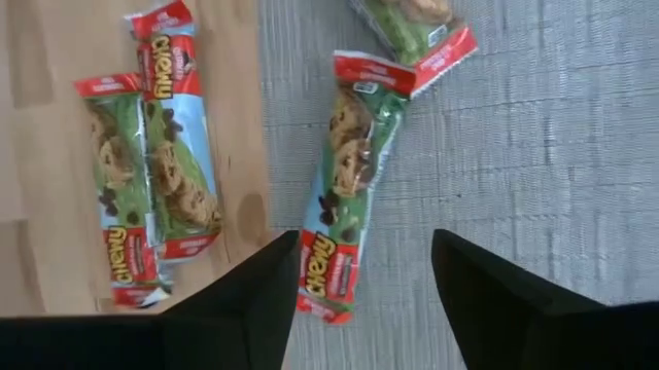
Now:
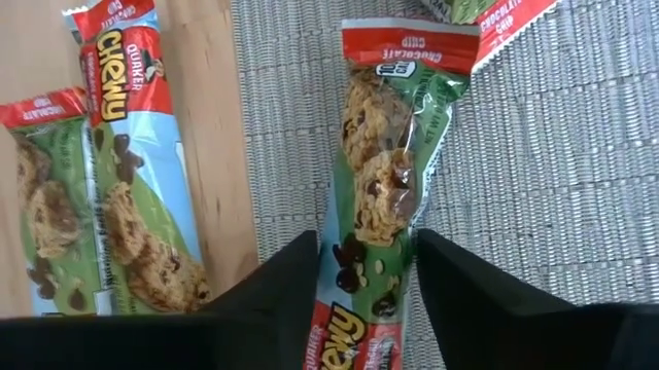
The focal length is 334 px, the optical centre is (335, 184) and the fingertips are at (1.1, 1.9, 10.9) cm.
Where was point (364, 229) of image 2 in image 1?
[338, 186]
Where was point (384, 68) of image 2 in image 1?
[358, 86]
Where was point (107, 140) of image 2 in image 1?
[157, 111]
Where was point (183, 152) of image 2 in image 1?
[206, 122]
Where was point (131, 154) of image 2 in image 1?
[174, 123]
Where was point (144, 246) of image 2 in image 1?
[180, 183]
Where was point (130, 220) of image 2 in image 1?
[171, 166]
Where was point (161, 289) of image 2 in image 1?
[190, 212]
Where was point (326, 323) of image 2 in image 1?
[312, 244]
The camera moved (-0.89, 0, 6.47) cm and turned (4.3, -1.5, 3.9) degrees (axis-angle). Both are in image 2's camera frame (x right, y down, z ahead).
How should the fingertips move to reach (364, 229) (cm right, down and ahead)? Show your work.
Match in image 1: (338, 186)
Lens distortion: small
Without the rotation = (338, 186) rotated by (-4.3, 1.5, -3.9) degrees = (348, 211)
Parallax in y = 211 - 229 = -18 px
Pixels from centre = 211 - 184 = 27 px
Depth = (focal length * move down - pixels from centre * move ahead) / parallax = (334 * 0 - 27 * 6.47) / (-18) = (0 - 174.69) / (-18) = -174.69 / (-18) = 9.7 cm
Right of the camera = (x - centre x) * depth / focal length = (364 - 335) * 9.7 / 334 = 0.8 cm
Down from the camera = (y - centre y) * depth / focal length = (229 - 184) * 9.7 / 334 = 1.3 cm
From the fingertips = (right, down, depth) - fingertips = (0.8, 1.3, 9.7) - (1.1, 1.9, 10.9) = (-0.3, -0.6, -1.2) cm
Between the fingers? yes
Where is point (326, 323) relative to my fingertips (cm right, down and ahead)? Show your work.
Match in image 1: (312, 244)
Lens distortion: small
Without the rotation = (312, 244) rotated by (-4.3, 1.5, -3.9) degrees = (326, 271)
Parallax in y = 271 - 323 = -52 px
Pixels from centre = 271 - 184 = 87 px
Depth = (focal length * move down - pixels from centre * move ahead) / parallax = (334 * 0 - 87 * 6.47) / (-52) = (0 - 562.89) / (-52) = -562.89 / (-52) = 10.8 cm
Right of the camera = (x - centre x) * depth / focal length = (326 - 335) * 10.8 / 334 = -0.3 cm
Down from the camera = (y - centre y) * depth / focal length = (323 - 184) * 10.8 / 334 = 4.5 cm
From the fingertips = (right, down, depth) - fingertips = (-0.3, 4.5, 10.8) - (1.1, 1.9, 10.9) = (-1.4, 2.6, -0.1) cm
Between the fingers? no
